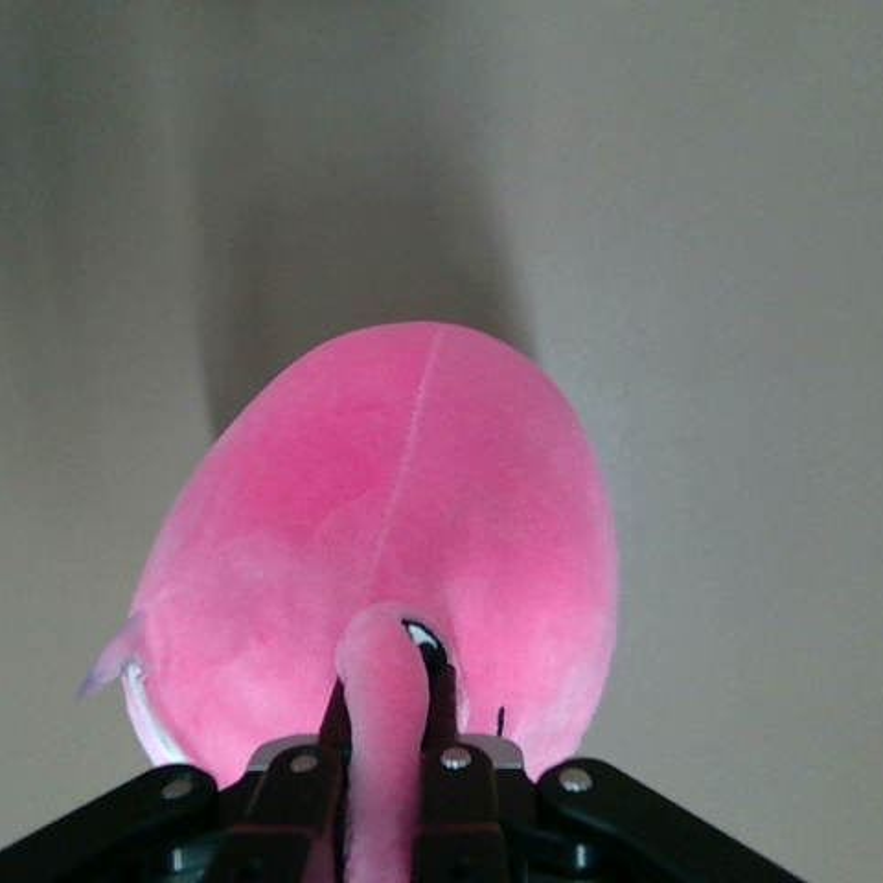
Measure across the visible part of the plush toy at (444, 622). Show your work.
Actual span ~ 13.9 cm
Opposite edges: (195, 472), (592, 711)
Span in the image = sqrt((592 - 195)**2 + (711 - 472)**2) = 463 px
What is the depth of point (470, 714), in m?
0.187
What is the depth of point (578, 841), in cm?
10.3
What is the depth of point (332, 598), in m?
0.171
